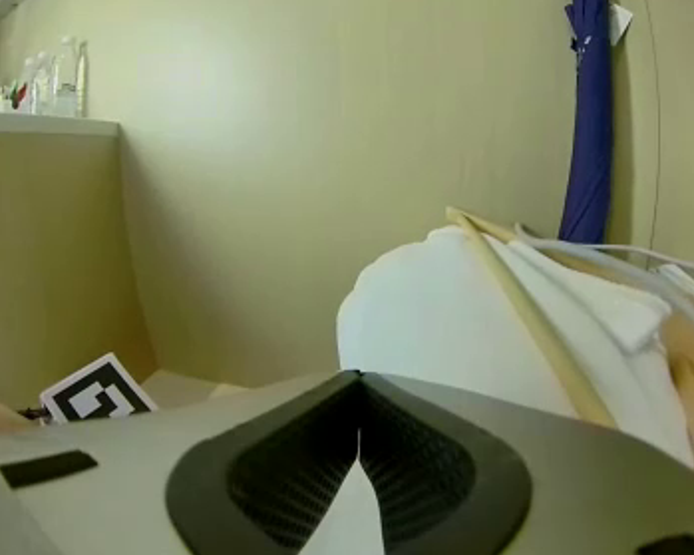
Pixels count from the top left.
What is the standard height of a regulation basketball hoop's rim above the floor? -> 10 feet (about 3.05 metres)
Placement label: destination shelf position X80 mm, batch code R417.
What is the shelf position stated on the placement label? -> X80 mm
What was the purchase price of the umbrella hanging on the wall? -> The price cannot be determined from the photo.
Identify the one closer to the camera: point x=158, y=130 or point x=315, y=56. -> point x=315, y=56
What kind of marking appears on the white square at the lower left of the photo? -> It bears a black-and-white geometric pattern resembling a fiducial marker.
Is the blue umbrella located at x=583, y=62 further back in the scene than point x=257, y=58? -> no
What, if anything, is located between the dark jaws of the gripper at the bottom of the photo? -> A white, pointed piece of material is visible between the jaws, although it is unclear whether it is being gripped.
